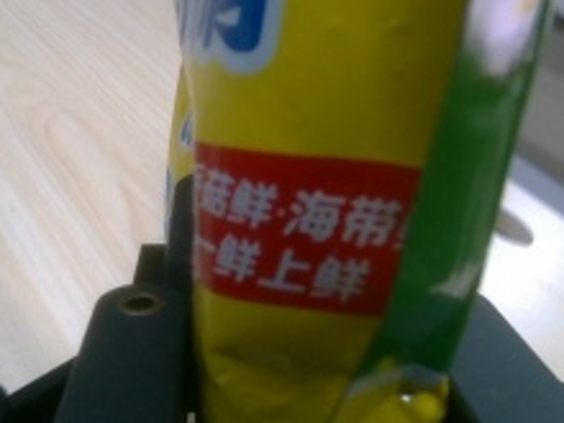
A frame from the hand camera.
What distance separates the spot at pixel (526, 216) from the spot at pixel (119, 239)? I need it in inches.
roughly 13.2 in
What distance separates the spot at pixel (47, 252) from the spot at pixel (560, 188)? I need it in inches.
roughly 53.0 in
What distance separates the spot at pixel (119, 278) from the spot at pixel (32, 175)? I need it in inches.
roughly 2.8 in
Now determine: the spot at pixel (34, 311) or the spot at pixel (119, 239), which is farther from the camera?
the spot at pixel (119, 239)
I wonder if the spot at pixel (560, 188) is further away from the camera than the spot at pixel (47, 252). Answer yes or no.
yes
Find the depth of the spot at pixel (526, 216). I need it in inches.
roughly 18.0 in
